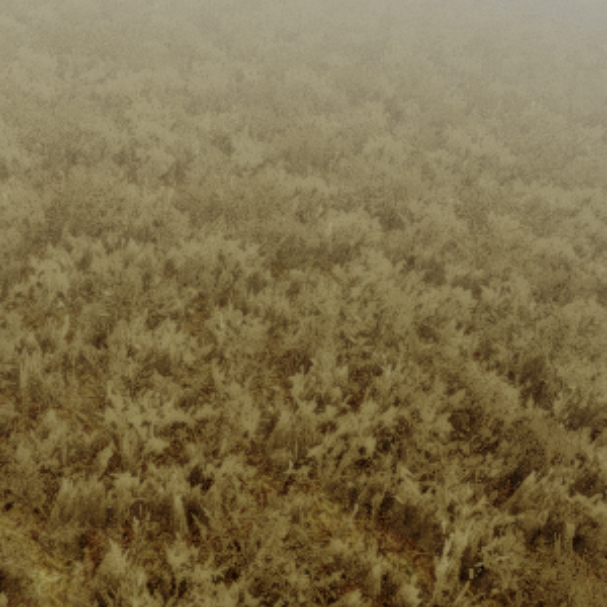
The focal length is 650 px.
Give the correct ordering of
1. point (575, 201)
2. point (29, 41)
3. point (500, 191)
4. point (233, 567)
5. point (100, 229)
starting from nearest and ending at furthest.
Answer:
point (233, 567), point (100, 229), point (500, 191), point (575, 201), point (29, 41)

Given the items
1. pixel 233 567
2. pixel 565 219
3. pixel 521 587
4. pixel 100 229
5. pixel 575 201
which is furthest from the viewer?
pixel 575 201

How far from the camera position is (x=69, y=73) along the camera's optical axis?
853 cm

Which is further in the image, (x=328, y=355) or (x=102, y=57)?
(x=102, y=57)

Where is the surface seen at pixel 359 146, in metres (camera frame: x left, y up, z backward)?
(-0.70, 2.10, -8.54)

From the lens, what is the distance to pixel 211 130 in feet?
25.9

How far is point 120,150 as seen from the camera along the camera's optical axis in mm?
6880

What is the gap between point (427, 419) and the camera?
3.99 m

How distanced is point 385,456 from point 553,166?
667 cm

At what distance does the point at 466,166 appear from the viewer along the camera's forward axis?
8683mm

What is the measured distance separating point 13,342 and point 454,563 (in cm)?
271

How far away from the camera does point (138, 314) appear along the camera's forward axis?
4445 millimetres

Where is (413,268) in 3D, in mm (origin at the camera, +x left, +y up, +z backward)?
(-1064, 387, -6695)

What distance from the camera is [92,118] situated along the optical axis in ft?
21.7

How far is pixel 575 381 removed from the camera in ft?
17.3

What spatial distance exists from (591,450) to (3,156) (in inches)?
214

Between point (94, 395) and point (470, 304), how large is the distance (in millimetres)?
3775

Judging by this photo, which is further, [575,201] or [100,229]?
[575,201]

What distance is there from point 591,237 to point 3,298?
6.70m

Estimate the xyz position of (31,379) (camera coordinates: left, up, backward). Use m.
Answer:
(1.74, -0.48, -4.01)

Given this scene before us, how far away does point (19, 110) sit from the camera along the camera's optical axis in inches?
244

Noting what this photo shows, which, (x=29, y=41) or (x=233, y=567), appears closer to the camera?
(x=233, y=567)

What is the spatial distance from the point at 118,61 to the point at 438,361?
6515 mm
